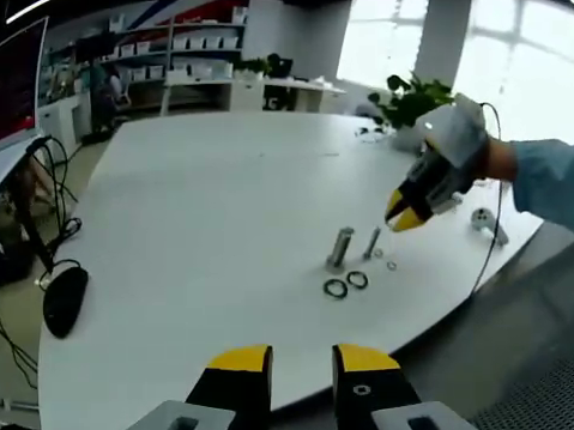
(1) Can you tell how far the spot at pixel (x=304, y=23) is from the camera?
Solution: 435 cm.
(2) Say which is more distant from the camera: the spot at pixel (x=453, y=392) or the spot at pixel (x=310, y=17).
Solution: The spot at pixel (x=310, y=17).
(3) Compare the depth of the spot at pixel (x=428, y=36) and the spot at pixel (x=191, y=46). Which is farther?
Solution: The spot at pixel (x=191, y=46).
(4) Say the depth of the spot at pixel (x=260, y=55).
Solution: 453 cm.
